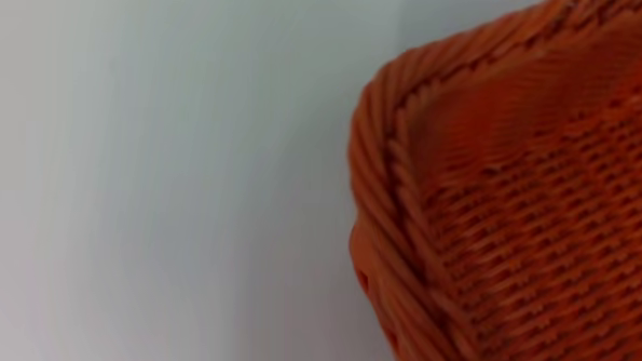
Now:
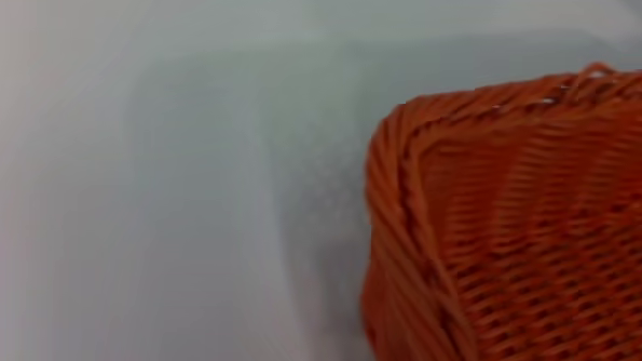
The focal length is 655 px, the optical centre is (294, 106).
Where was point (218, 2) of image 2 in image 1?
out of view
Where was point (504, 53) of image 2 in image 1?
out of view
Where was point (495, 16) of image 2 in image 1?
out of view
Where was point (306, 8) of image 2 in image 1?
out of view
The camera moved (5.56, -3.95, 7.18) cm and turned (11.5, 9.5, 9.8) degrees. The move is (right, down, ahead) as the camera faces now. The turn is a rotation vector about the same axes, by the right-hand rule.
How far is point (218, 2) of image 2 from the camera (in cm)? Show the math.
In image 1: out of view, so can't triangulate
Depth ~ 32.6 cm
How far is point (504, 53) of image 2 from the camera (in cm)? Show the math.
In image 1: out of view, so can't triangulate
Depth ~ 38.0 cm
